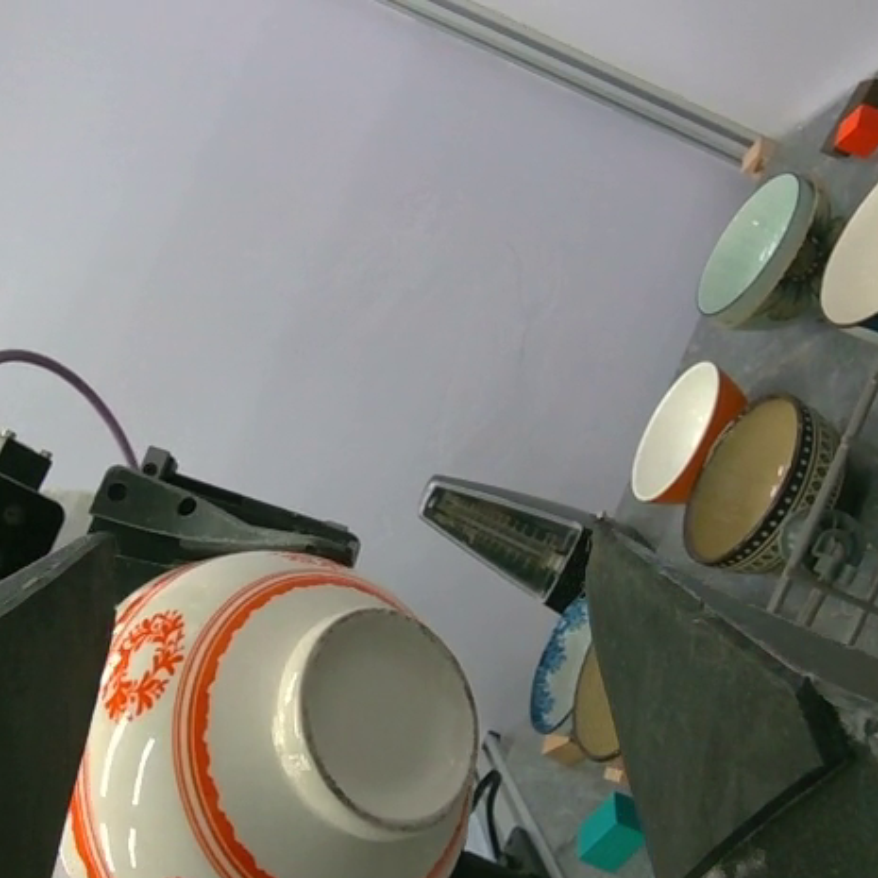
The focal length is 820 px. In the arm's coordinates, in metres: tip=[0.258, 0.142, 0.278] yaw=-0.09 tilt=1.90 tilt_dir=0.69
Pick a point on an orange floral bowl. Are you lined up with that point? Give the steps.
Orange floral bowl: at (276, 769)
Spot straight below the gripper: right of the image
Error right in the image ~ -0.051 m
Error up in the image ~ 0.016 m
Image right, in the arm's axes = (cos(yaw), sin(yaw)) = (cos(-0.09), sin(-0.09)) = (0.996, -0.090)
Image up, in the arm's axes = (-sin(yaw), cos(yaw)) = (0.090, 0.996)
Move = error right * image right + error up * image up = -0.051 * (0.996, -0.090) + 0.016 * (0.090, 0.996) = (-0.049, 0.021) m
Target = tip + move = (0.258, 0.142) + (-0.049, 0.021) = (0.209, 0.163) m
Distance to move = sqrt((-0.049)**2 + 0.021**2) = 0.053 m
Lined up (within 0.02 m)? 0.053 >= 0.02, so no
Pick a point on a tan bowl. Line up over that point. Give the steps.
Tan bowl: at (759, 482)
Spot straight below the gripper: right of the image
Error right in the image ~ 0.088 m (as if seen from straight overhead; perspective puts the point's pixel left of the landing spot)
Error up in the image ~ 0.311 m
Image right, in the arm's axes = (cos(yaw), sin(yaw)) = (cos(-0.09), sin(-0.09)) = (0.996, -0.090)
Image up, in the arm's axes = (-sin(yaw), cos(yaw)) = (0.090, 0.996)
Move = error right * image right + error up * image up = 0.088 * (0.996, -0.090) + 0.311 * (0.090, 0.996) = (0.116, 0.302) m
Target = tip + move = (0.258, 0.142) + (0.116, 0.302) = (0.374, 0.444) m
Distance to move = sqrt(0.116**2 + 0.302**2) = 0.324 m
Lined up already (within 0.02 m)? 0.324 >= 0.02, so no
